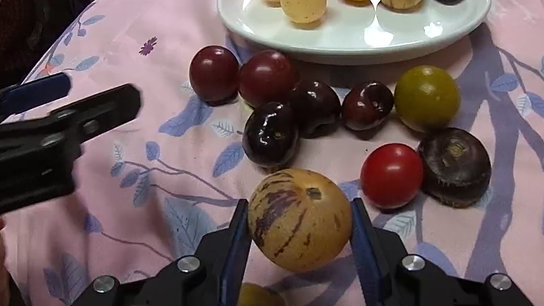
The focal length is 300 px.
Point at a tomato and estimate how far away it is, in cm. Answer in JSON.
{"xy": [391, 172], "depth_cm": 13.3}
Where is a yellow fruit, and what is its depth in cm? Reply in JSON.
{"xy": [299, 216], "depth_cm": 10.3}
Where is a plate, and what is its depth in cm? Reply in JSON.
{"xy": [353, 34], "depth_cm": 23.2}
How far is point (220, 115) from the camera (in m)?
0.209
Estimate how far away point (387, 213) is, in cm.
14.8
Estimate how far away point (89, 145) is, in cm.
21.8
